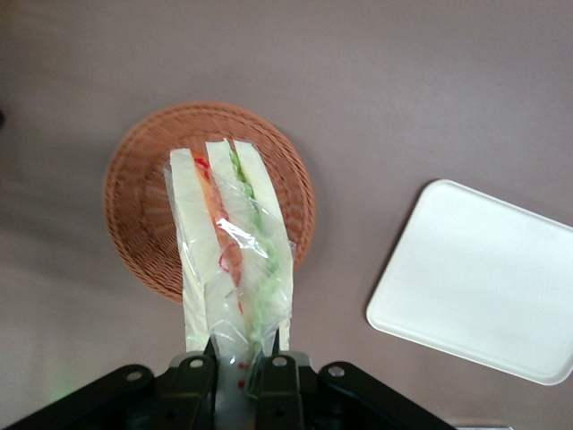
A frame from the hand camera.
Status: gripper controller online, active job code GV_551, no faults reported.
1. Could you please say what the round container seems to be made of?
It seems to be made of woven wicker or a similar material.
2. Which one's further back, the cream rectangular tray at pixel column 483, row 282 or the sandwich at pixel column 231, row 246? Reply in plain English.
Between the sandwich at pixel column 231, row 246 and the cream rectangular tray at pixel column 483, row 282, the one that lies farther from the camera is the cream rectangular tray.
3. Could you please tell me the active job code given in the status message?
The job code is GV_551.
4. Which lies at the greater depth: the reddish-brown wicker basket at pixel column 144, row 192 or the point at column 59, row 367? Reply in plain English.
Between the reddish-brown wicker basket at pixel column 144, row 192 and the point at column 59, row 367, the greater distance from the camera belongs to the point at column 59, row 367.
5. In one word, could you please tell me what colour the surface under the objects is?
Grey
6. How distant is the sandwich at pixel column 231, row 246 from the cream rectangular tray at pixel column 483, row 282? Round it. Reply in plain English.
From the cream rectangular tray at pixel column 483, row 282 to the sandwich at pixel column 231, row 246 it is 55 cm.
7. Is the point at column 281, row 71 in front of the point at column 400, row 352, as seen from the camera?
Yes
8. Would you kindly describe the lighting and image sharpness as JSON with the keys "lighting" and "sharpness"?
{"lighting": "soft and fairly even", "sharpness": "slightly soft"}
